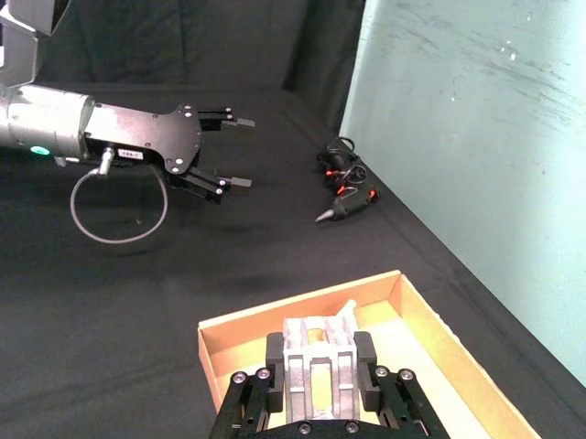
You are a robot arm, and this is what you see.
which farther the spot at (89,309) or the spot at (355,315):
The spot at (355,315).
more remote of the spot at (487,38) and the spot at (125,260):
The spot at (487,38).
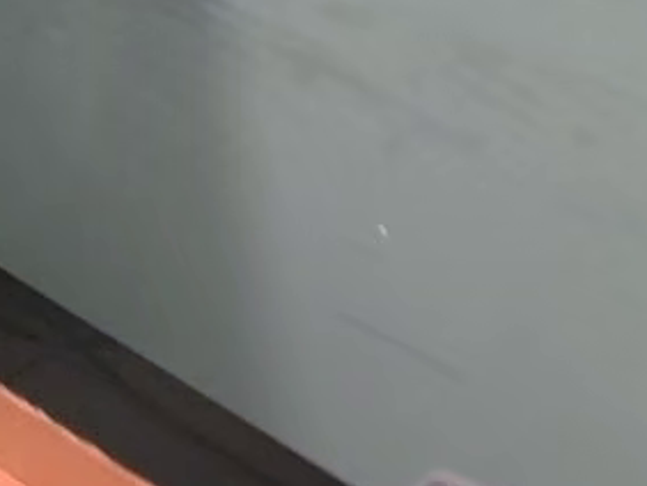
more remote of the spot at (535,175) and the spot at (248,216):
The spot at (248,216).
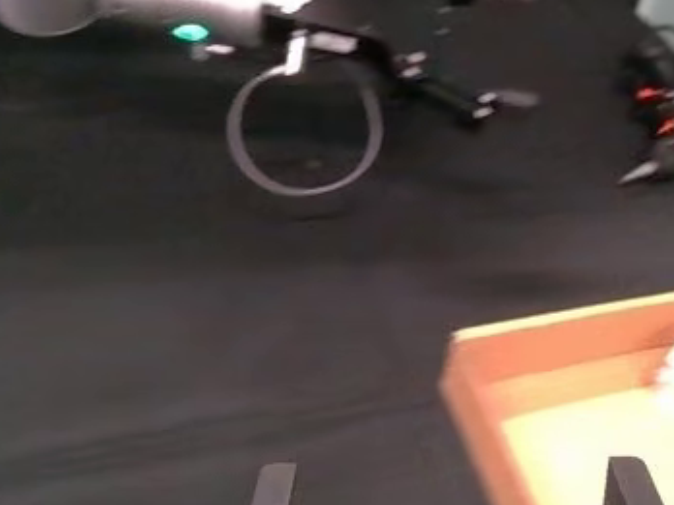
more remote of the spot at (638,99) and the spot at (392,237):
The spot at (638,99).
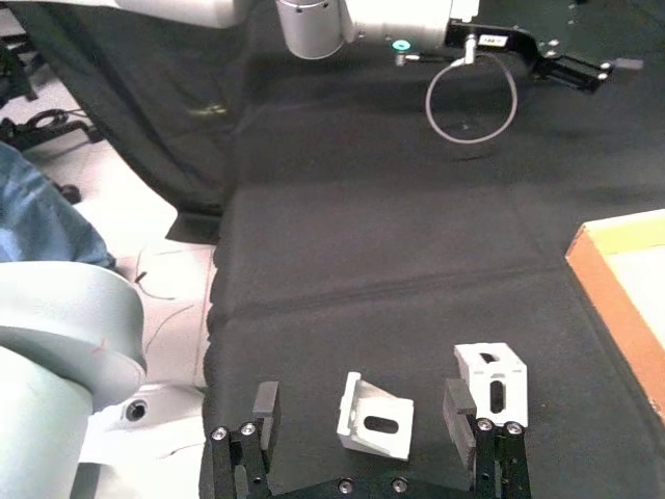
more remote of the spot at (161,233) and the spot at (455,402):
The spot at (161,233).
